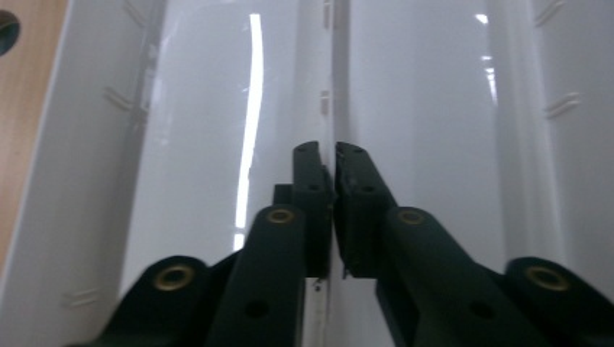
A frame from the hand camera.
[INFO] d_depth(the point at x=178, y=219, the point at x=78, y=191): 2.7 cm
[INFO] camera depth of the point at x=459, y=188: 17.0 cm
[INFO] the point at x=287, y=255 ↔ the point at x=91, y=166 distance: 14.4 cm
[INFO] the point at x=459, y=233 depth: 16.4 cm
